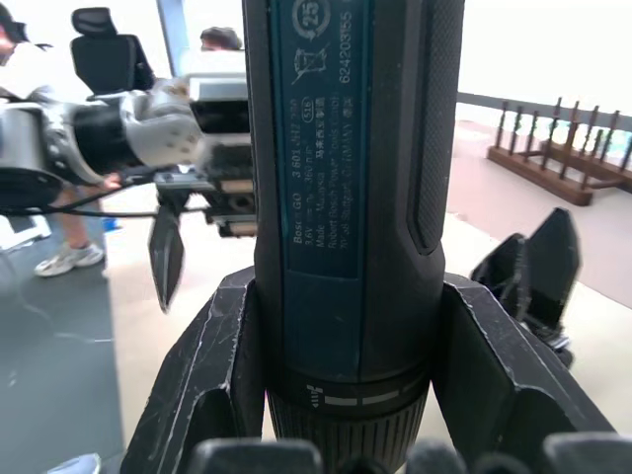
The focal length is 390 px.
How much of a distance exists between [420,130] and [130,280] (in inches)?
15.16

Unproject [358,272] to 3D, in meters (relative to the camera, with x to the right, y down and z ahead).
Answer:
(0.007, 0.006, 0.064)

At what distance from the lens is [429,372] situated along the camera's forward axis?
0.081 meters

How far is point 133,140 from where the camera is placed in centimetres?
27.9

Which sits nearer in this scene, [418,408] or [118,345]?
[418,408]

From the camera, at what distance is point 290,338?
72mm

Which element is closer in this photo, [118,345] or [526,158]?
[118,345]

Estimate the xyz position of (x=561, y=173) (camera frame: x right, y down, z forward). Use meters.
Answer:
(0.326, -0.079, 0.508)

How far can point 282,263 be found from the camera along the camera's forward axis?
0.223 feet

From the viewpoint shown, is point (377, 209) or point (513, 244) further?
point (513, 244)

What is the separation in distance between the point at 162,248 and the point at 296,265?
0.152m

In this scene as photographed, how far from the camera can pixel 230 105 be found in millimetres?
193

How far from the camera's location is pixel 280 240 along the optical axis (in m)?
0.067

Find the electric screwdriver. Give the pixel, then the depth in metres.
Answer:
[352,197], 0.061 metres

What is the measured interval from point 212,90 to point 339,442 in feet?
0.555

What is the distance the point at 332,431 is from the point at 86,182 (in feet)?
0.973

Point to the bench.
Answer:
(611,335)

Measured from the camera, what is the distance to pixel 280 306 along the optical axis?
7.1cm

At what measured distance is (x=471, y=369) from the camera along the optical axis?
0.218 feet
